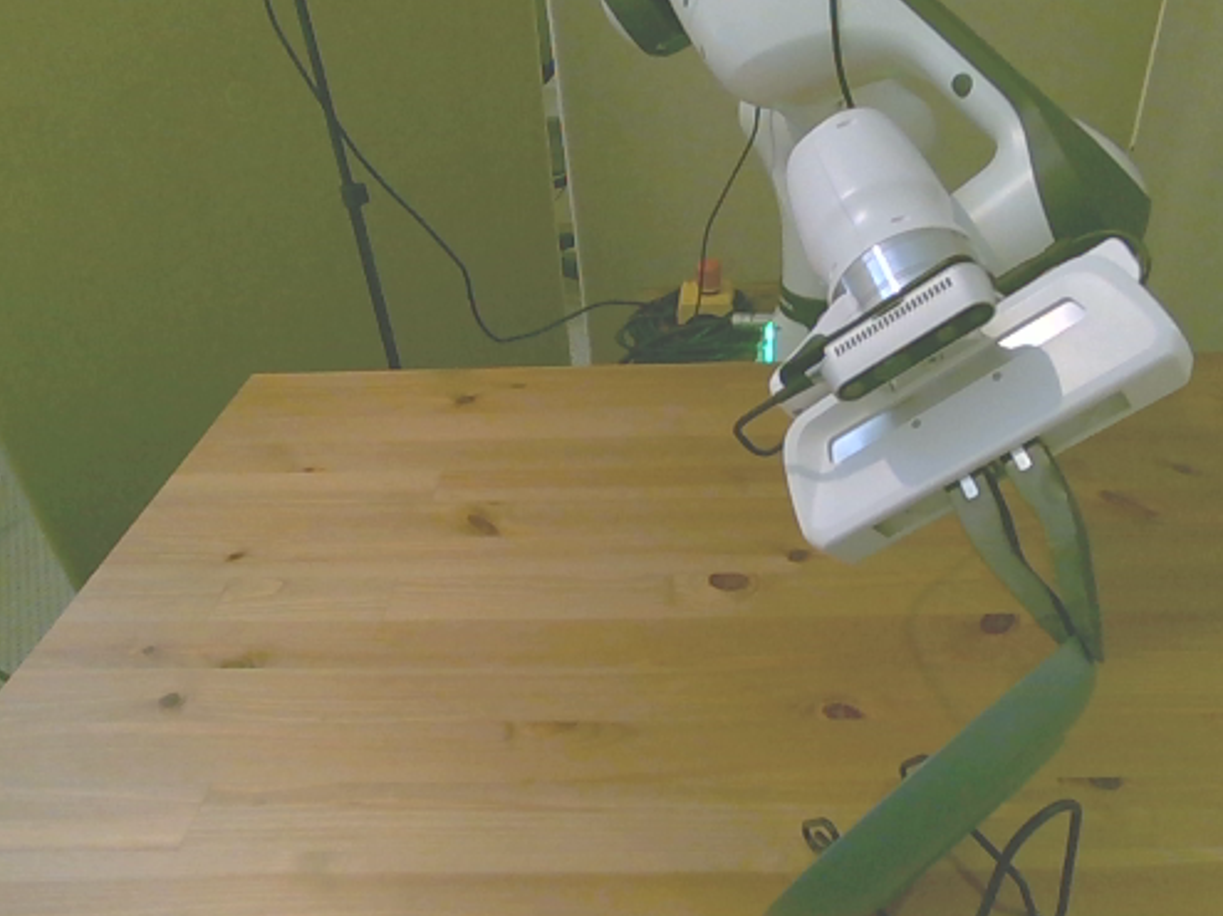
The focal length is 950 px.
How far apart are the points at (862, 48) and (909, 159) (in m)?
0.136
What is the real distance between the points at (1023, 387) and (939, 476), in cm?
5.7
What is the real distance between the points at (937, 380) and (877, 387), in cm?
3.1
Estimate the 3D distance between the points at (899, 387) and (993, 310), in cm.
6.0
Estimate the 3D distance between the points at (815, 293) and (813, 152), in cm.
8.5
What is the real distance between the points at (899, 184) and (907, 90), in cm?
17.2
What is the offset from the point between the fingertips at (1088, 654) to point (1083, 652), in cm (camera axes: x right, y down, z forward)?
-0.1, -0.1, 0.2
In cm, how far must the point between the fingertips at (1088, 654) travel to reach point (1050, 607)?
2.4
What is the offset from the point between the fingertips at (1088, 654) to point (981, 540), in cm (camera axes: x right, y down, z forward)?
-3.5, -4.5, 3.5
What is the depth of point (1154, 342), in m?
0.421
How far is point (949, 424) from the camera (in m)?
0.467
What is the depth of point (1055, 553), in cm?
42.0
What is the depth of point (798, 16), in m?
0.617
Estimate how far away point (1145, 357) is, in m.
0.421
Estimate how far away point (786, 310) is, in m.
0.558
